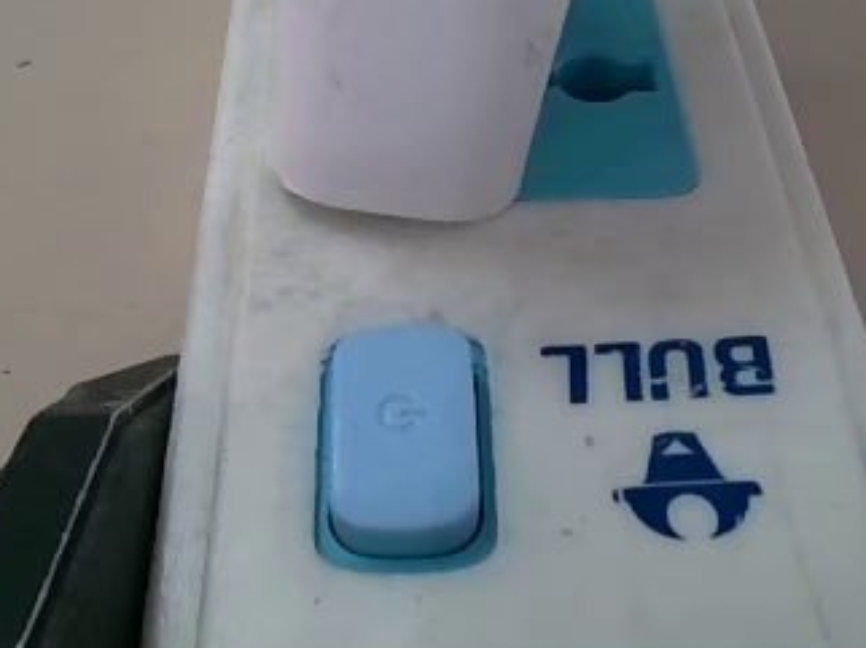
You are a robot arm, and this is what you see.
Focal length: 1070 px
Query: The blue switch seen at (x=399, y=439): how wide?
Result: 1.2 cm
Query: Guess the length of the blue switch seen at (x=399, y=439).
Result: 1.9 cm
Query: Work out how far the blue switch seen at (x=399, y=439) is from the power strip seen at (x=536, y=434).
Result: 1.1 cm
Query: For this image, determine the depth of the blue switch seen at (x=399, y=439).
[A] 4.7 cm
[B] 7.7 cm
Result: B
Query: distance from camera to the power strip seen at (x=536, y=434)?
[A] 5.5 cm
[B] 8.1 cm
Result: B
